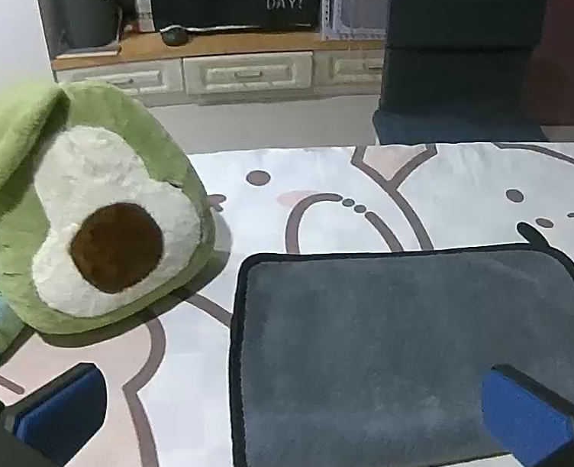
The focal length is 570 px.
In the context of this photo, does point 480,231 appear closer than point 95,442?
No

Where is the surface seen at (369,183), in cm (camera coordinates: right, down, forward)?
(8.0, -4.9, 55.5)

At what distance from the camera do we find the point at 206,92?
210.0 cm

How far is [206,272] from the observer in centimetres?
47.1

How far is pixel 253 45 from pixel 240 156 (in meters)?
1.548

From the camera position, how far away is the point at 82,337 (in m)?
0.419

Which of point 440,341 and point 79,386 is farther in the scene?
point 440,341

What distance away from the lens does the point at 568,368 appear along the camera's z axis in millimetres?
370

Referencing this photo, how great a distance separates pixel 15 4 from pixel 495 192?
188.0 cm

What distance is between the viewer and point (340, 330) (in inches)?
16.20

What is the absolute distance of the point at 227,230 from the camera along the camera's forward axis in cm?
50.8

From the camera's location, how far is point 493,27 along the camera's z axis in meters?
1.130

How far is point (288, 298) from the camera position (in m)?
0.436

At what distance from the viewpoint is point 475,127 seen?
1.239 meters

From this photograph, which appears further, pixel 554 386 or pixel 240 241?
pixel 240 241

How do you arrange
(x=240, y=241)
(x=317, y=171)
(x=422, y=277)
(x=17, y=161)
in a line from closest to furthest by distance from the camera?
(x=17, y=161)
(x=422, y=277)
(x=240, y=241)
(x=317, y=171)

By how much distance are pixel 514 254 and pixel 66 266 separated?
0.363 metres

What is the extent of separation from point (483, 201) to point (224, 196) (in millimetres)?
252

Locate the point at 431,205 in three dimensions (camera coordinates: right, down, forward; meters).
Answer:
(0.138, -0.027, 0.533)

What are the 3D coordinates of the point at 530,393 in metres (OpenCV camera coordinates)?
(0.054, 0.035, 0.115)

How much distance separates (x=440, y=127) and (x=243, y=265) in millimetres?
913

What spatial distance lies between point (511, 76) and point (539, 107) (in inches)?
34.63

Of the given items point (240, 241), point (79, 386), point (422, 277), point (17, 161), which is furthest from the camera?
point (240, 241)
